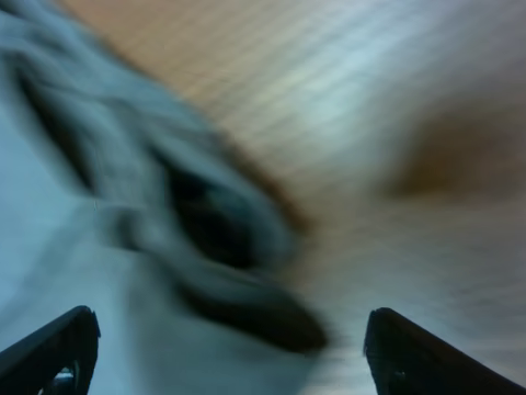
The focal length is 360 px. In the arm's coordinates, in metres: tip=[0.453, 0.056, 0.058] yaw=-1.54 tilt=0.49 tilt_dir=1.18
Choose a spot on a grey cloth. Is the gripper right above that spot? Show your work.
Grey cloth: pixel (43, 209)
Where the gripper would land: (300, 243)
Error right in the picture ≈ -0.139 m
Error up in the picture ≈ 0.003 m
Picture right, in the arm's axes = (cos(yaw), sin(yaw)) = (cos(-1.54), sin(-1.54)) = (0.031, -1.000)
Picture up, in the arm's axes = (-sin(yaw), cos(yaw)) = (1.000, 0.031)
Move = error right · picture right + error up · picture up = -0.139 · (0.031, -1.000) + 0.003 · (1.000, 0.031) = (-0.001, 0.139) m
Goal = tip + move = (0.453, 0.056) + (-0.001, 0.139) = (0.452, 0.195) m
Distance to move = √((-0.001)² + 0.139²) = 0.139 m
Lined up (within 0.02 m)? 0.139 ≥ 0.02, so no
